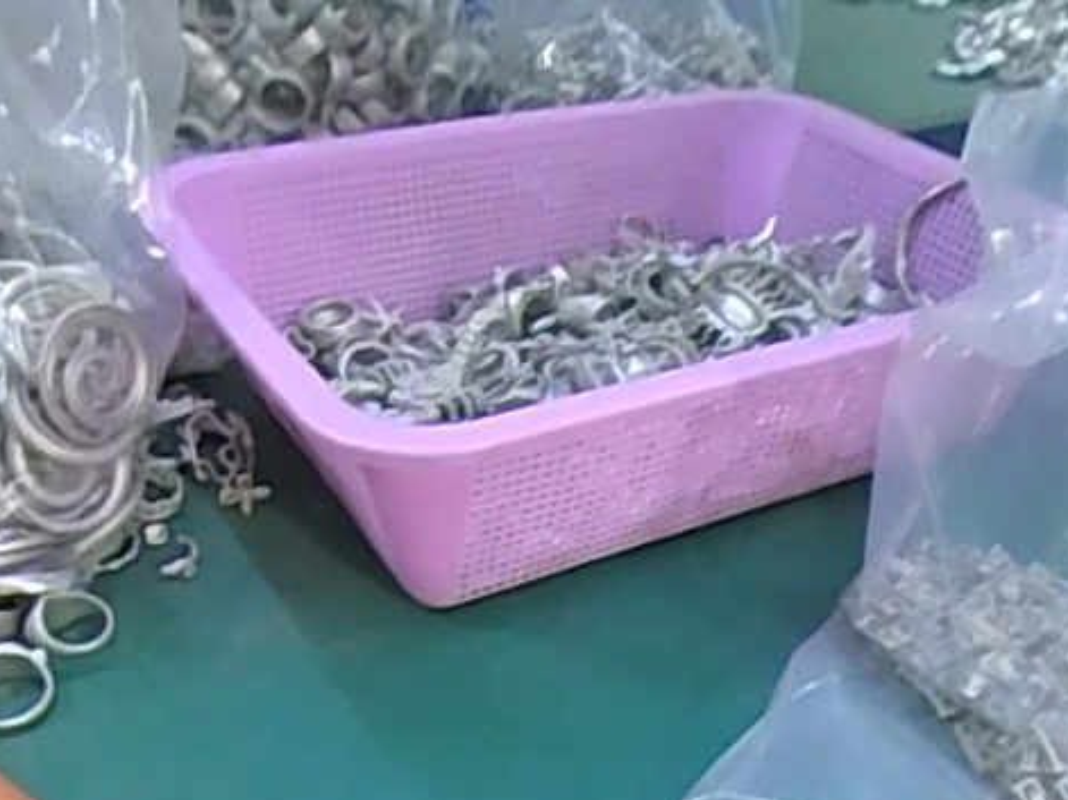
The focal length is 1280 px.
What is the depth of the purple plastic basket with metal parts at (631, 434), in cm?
47.1
